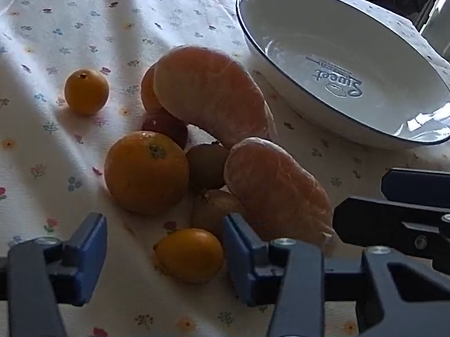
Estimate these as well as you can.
Is the small orange at x=86, y=91 nearer to the camera than the white plate at x=340, y=67, or the other way round?
Answer: The small orange
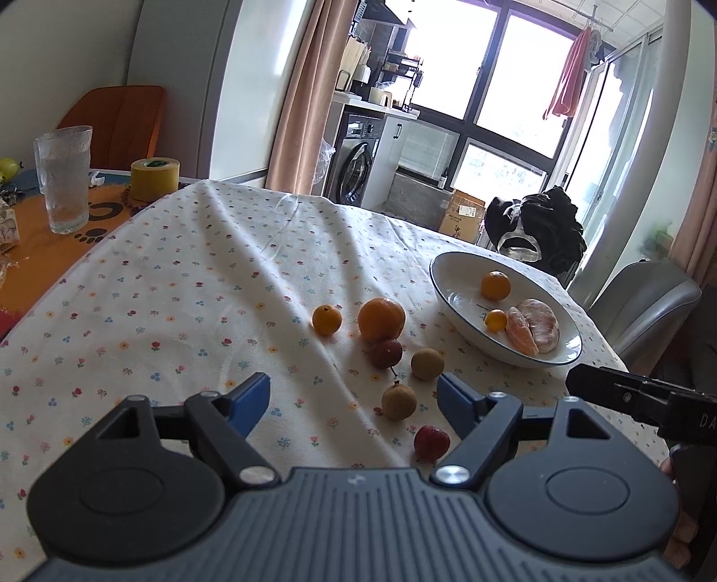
Is the large orange at x=382, y=318 nearer to the camera than the small brown fruit at x=399, y=399, or the other way round?
Answer: The small brown fruit
